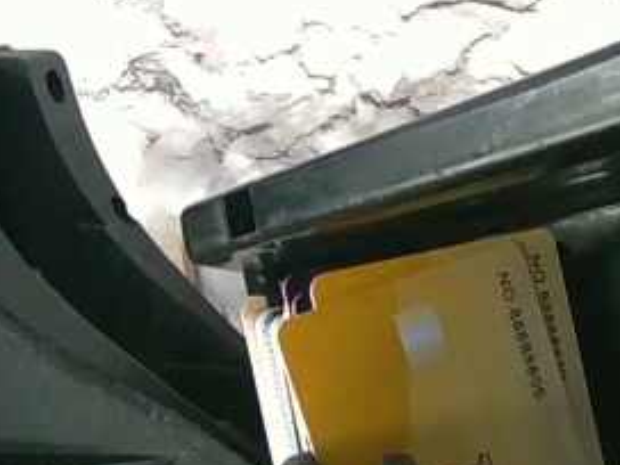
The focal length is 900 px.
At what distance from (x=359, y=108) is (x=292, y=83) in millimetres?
26

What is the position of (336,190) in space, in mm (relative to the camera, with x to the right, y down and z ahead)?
(4, -6, 129)

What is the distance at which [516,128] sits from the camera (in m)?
0.108

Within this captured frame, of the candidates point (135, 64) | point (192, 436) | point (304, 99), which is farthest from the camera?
point (135, 64)

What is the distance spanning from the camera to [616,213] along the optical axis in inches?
6.44

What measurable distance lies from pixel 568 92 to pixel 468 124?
0.015 m

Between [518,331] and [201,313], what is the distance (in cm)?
9.0

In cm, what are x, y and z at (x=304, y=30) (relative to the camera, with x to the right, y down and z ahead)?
(-0.1, -5.2, 24.3)

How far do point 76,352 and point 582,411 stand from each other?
96 mm

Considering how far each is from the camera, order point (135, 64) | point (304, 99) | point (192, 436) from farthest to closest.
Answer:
point (135, 64) > point (304, 99) > point (192, 436)

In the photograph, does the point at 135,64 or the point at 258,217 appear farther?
the point at 135,64

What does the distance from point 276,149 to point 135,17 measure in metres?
0.079

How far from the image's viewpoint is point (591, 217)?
0.168 m

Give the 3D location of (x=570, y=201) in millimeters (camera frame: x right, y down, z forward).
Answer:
(48, -6, 165)

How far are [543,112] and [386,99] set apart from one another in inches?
4.73

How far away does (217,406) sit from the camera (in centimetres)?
22.0

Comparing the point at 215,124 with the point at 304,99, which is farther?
the point at 215,124

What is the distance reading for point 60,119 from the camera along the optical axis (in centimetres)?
21.7

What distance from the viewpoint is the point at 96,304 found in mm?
219

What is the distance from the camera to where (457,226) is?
0.156 m

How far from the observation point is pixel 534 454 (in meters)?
0.151

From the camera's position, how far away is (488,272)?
147 millimetres
